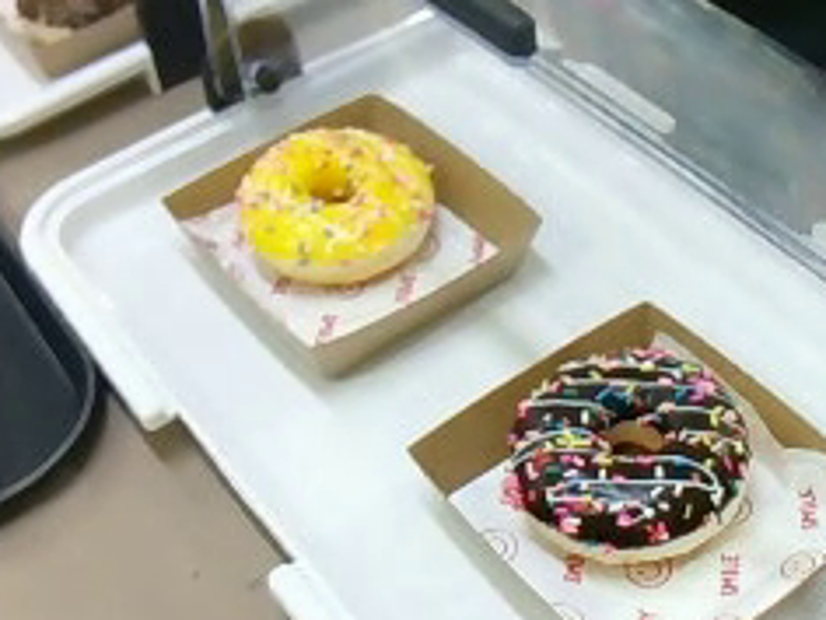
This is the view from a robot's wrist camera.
Would the donut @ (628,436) mostly fit inside a crop of the image's right half? yes
Which direction of camera yaw, left or right, would bring the donut closer to the middle of the image? right
